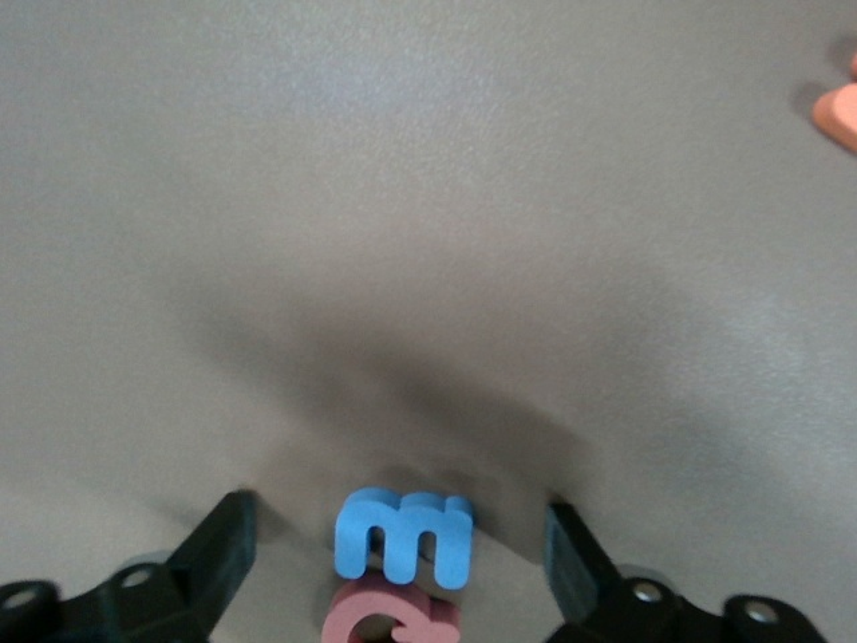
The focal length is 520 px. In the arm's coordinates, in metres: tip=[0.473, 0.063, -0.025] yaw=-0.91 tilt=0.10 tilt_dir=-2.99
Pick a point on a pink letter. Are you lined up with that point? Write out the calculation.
Pink letter: at (390, 622)
Spot straight below the gripper: (400, 523)
Error right in the image: about -0.002 m
Error up in the image: about -0.022 m
Image right, in the arm's axes = (cos(yaw), sin(yaw)) = (cos(-0.91), sin(-0.91)) = (0.614, -0.790)
Image up, in the arm's axes = (-sin(yaw), cos(yaw)) = (0.790, 0.614)
Move = error right * image right + error up * image up = -0.002 * (0.614, -0.790) + (-0.022) * (0.790, 0.614) = (-0.019, -0.012) m
Target = tip + move = (0.473, 0.063) + (-0.019, -0.012) = (0.454, 0.051) m
Distance to move = sqrt((-0.019)^2 + (-0.012)^2) = 0.022 m
Lined up (within 0.02 m)? 0.022 >= 0.02, so no
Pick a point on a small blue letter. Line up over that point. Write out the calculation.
Small blue letter: at (405, 537)
Spot straight below the gripper: (400, 523)
Error right in the image: about 0.004 m
Error up in the image: about 0.011 m (measured parallel to the ground, though from here the point appears below the landing spot)
Image right, in the arm's axes = (cos(yaw), sin(yaw)) = (cos(-0.91), sin(-0.91)) = (0.614, -0.790)
Image up, in the arm's axes = (-sin(yaw), cos(yaw)) = (0.790, 0.614)
Move = error right * image right + error up * image up = 0.004 * (0.614, -0.790) + 0.011 * (0.790, 0.614) = (0.011, 0.004) m
Target = tip + move = (0.473, 0.063) + (0.011, 0.004) = (0.484, 0.067) m
Distance to move = sqrt(0.011^2 + 0.004^2) = 0.012 m
Lined up already (within 0.02 m)? 0.012 < 0.02, so yes
